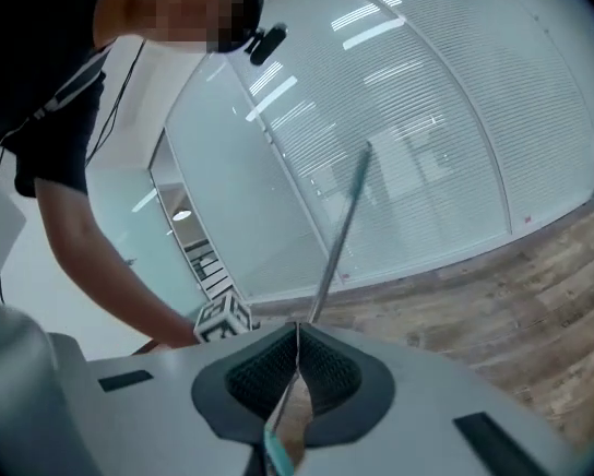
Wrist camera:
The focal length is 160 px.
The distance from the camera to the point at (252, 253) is 122.1 cm.
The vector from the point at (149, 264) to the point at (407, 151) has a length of 250.3 cm.
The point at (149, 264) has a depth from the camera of 152.4 cm.
